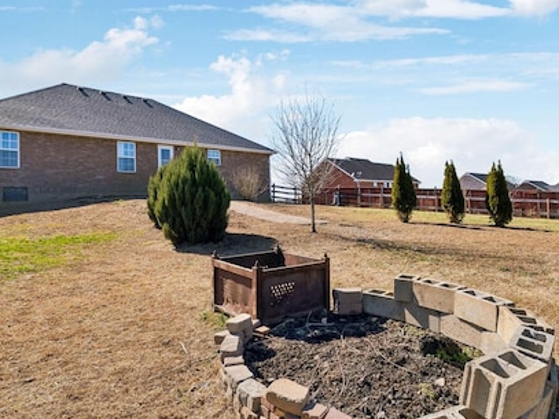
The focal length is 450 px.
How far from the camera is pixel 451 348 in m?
4.10

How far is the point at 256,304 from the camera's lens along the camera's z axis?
479 cm

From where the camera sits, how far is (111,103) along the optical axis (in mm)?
24185

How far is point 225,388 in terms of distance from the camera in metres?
3.74

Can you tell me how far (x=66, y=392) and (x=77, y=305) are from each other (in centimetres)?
264

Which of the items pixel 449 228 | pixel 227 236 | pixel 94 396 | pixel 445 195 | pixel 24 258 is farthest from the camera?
pixel 445 195

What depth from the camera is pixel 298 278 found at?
16.4 feet

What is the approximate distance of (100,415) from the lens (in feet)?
11.7

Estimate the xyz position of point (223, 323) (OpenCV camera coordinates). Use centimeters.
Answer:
(-65, 134, 534)

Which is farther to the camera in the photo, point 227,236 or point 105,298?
point 227,236

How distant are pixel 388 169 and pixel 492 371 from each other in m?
44.7

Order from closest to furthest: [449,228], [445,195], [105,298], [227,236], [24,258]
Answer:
[105,298] → [24,258] → [227,236] → [449,228] → [445,195]

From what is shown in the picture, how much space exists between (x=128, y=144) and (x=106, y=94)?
4.68m

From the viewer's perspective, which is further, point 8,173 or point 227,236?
point 8,173

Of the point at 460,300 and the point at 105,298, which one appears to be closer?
the point at 460,300

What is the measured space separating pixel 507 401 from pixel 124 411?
2821 mm

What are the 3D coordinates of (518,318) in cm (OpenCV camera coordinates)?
(195, 89, 349)

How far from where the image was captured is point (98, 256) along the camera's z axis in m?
9.85

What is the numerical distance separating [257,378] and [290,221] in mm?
10739

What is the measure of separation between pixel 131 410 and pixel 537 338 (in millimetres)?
3179

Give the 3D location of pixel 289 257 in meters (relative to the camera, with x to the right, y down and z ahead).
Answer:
(0.14, 0.63, 5.85)

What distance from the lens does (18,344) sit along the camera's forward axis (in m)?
5.09

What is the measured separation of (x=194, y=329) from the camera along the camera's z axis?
17.3 ft
